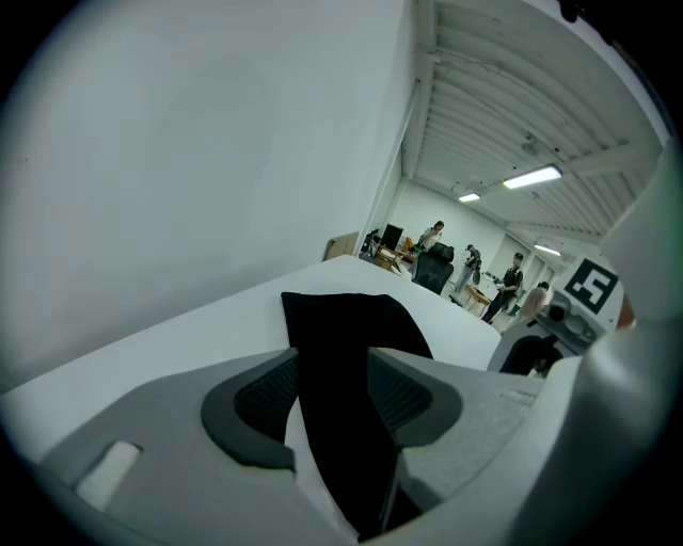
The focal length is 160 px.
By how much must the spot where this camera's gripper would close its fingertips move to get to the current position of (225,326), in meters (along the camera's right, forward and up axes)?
(-0.155, 0.069, -0.019)

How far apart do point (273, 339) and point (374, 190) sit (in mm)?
1395

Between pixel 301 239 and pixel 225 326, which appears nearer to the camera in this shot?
pixel 225 326

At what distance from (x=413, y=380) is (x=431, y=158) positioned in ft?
13.890

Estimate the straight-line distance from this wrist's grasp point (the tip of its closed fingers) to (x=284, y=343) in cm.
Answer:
11.9

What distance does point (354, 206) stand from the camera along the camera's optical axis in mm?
992

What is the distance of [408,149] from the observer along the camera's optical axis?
2.621m

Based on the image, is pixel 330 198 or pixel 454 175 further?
pixel 454 175

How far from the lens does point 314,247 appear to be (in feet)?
2.377

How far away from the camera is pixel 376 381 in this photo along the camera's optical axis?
96 mm

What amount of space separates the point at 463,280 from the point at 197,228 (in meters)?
4.700

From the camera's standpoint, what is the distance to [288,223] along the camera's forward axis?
0.468m

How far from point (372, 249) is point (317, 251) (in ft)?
8.039

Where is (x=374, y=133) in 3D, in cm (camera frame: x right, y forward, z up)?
(19.7, 72.4, 76.5)

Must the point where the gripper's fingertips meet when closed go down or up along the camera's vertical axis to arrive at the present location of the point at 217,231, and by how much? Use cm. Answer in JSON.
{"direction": "up", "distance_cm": 12.9}

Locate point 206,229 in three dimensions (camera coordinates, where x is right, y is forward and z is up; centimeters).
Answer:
(-23.9, 23.9, 7.5)

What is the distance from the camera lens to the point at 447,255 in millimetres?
1747

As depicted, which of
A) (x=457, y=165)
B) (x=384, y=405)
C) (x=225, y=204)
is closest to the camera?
(x=384, y=405)

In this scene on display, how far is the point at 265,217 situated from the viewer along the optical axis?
0.370m

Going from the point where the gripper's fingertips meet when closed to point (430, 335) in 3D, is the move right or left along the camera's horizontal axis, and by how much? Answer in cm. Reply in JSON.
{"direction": "right", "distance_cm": 18.2}

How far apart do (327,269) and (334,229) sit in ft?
1.637

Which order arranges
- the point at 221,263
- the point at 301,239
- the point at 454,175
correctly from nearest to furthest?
the point at 221,263
the point at 301,239
the point at 454,175

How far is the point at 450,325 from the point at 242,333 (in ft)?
1.454

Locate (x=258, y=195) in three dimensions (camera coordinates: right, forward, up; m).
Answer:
(-0.178, 0.320, 0.169)

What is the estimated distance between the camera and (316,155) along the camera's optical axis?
16.74 inches

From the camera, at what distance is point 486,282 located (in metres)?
3.610

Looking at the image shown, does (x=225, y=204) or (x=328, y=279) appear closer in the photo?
(x=225, y=204)
